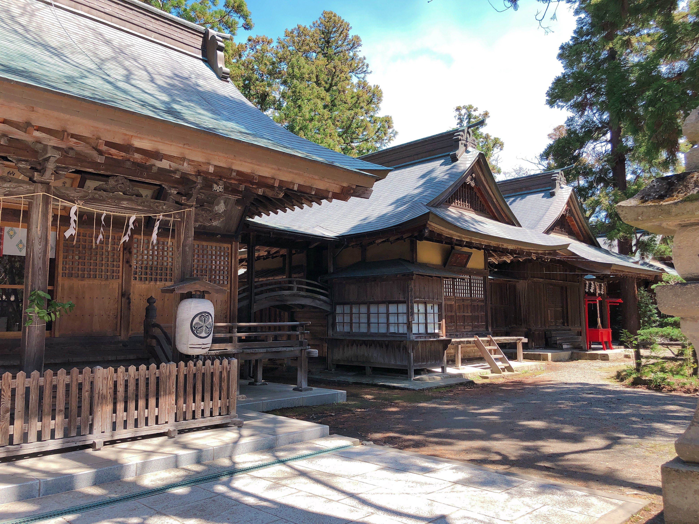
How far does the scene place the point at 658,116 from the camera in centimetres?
880

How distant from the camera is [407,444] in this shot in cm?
700

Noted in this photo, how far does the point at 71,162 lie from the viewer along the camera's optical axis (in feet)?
21.0

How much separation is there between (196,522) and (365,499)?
4.79 ft

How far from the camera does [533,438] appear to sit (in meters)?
7.25

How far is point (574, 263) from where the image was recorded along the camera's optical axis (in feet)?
61.4

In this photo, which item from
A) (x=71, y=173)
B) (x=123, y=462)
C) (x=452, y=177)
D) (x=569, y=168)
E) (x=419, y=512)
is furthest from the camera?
(x=569, y=168)

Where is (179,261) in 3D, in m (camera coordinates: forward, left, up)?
(7.18, 2.49, 0.00)

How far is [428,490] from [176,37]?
9938 millimetres

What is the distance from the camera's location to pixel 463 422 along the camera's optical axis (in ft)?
28.1

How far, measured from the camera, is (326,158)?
7.88m

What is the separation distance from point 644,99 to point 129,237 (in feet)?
32.8

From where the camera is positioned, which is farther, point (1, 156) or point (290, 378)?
point (290, 378)

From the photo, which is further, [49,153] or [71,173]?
[71,173]

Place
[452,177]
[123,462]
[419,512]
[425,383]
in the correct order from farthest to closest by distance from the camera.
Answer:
[452,177], [425,383], [123,462], [419,512]

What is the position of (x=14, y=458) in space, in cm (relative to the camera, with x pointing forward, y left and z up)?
(511, 349, -205)

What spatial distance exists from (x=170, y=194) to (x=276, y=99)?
67.5ft

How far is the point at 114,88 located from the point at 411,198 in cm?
1031

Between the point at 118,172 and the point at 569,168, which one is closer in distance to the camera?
the point at 118,172

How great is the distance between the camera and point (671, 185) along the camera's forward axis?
4133 mm

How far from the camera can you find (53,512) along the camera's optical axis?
160 inches

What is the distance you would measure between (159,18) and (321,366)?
35.1 feet

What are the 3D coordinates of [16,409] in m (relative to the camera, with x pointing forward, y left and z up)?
(4.91, 3.34, -1.48)
